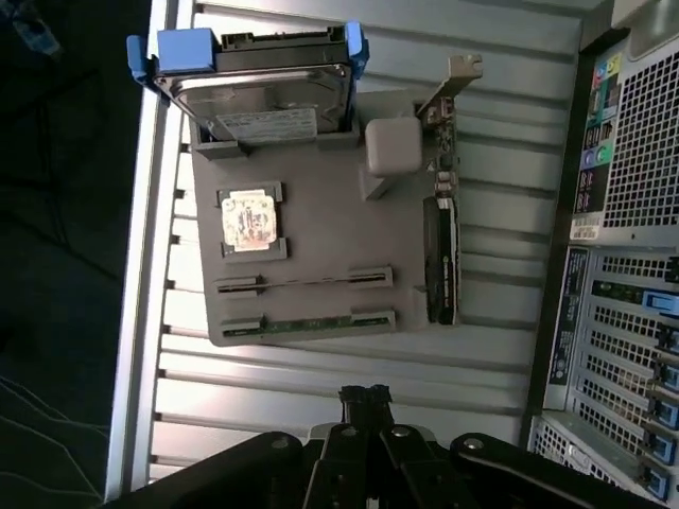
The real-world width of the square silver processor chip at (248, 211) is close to 43 millimetres.
